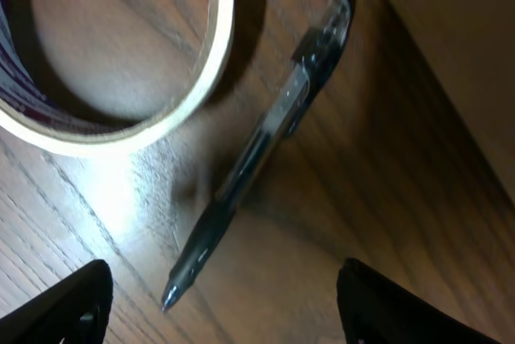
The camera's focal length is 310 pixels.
Q1. pointing at the black pen: required horizontal and vertical move
Report lengths in centimetres. Number only. Use signs: + is right and down.
A1. [3.1, -6.3]

Q2. Still short of the black pen after the jaws advance 2 cm straight ahead? Yes or no?
A2. yes

